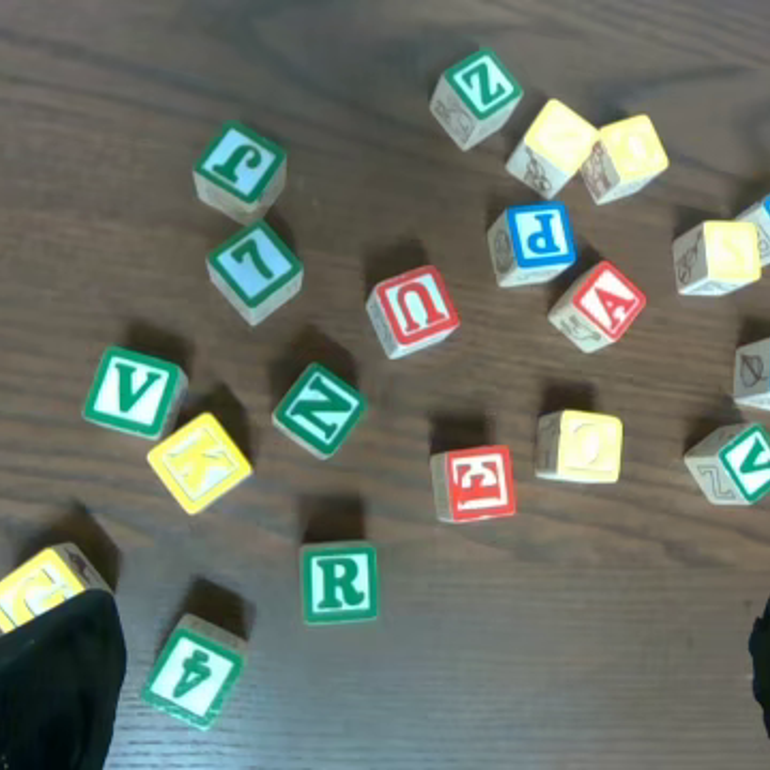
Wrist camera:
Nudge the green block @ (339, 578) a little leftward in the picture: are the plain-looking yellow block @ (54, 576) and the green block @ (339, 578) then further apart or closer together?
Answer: Closer together
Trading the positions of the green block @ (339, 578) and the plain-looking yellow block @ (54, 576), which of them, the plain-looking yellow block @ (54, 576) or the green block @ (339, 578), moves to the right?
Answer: The plain-looking yellow block
